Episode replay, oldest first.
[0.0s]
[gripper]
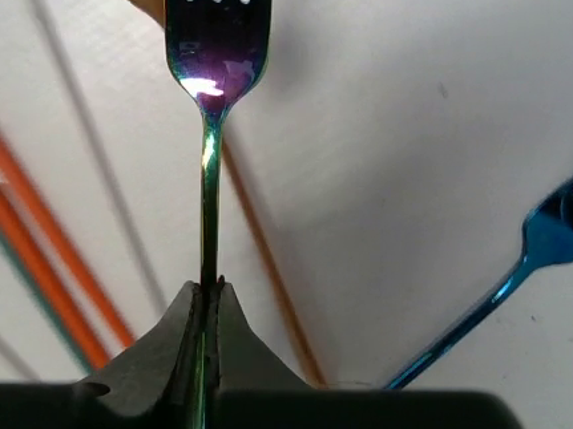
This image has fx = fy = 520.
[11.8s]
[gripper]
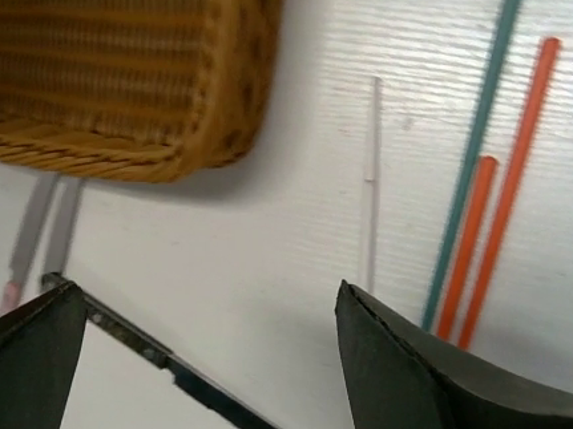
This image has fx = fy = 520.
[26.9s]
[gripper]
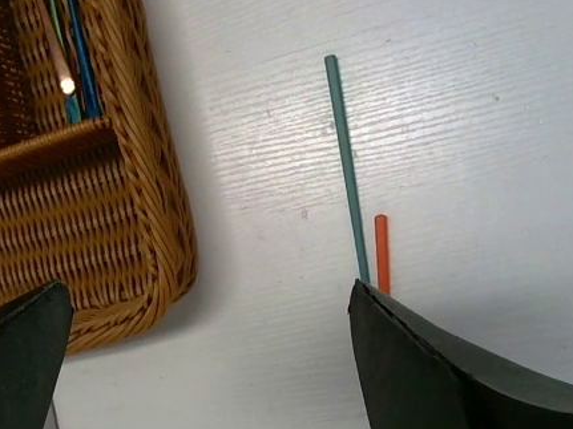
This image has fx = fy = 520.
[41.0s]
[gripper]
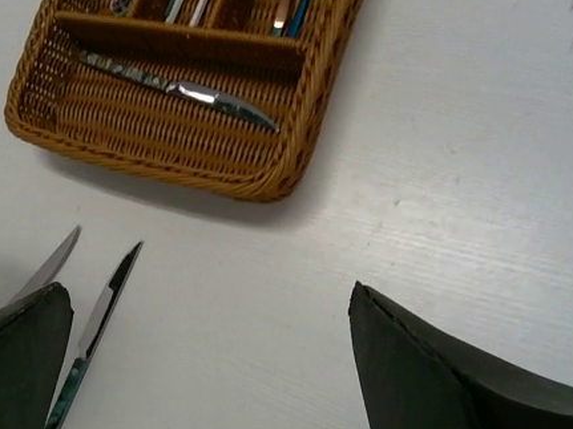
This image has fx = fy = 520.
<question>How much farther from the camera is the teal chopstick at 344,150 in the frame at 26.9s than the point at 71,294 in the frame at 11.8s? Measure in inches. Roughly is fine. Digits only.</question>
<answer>7</answer>
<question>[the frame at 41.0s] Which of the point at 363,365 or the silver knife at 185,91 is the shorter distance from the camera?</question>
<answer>point at 363,365</answer>
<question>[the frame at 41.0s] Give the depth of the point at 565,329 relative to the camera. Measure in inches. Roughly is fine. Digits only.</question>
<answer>14</answer>
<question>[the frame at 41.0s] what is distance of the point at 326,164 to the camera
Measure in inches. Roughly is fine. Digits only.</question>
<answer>17</answer>
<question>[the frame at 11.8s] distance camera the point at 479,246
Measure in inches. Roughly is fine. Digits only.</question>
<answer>10</answer>
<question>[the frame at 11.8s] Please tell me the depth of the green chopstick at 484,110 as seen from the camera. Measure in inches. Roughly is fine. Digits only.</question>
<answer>10</answer>
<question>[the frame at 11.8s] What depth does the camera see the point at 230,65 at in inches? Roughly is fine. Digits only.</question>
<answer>9</answer>
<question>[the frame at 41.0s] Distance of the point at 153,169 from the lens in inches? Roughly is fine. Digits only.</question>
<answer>16</answer>
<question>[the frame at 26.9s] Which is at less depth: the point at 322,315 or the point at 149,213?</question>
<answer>point at 149,213</answer>
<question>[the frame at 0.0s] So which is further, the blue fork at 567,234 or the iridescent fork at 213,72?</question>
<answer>blue fork</answer>
